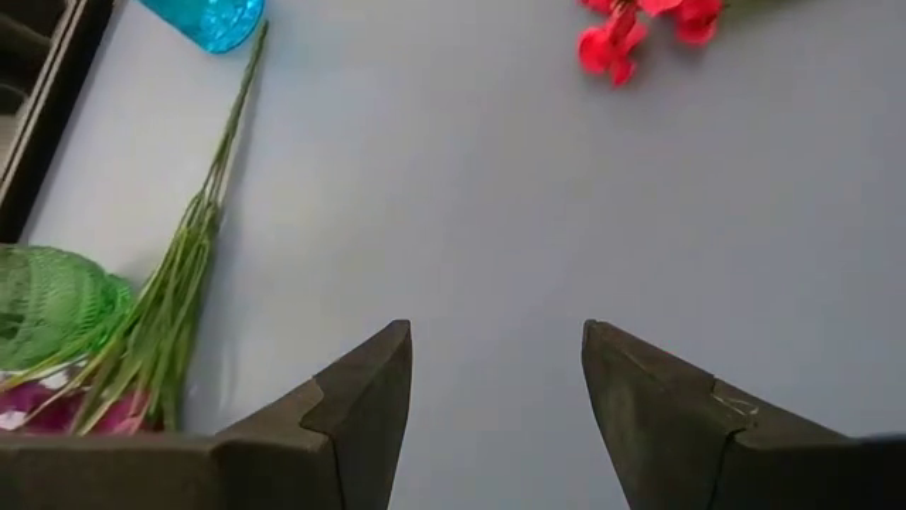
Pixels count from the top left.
alignment move for the red-blossomed sprig at column 609, row 40? Give it in inches.
Translate 2.3 in to the right and 3.1 in up.
Approach-axis distance from fingertips to the red-blossomed sprig at column 609, row 40, please. Give it in inches.
5.0 in forward.
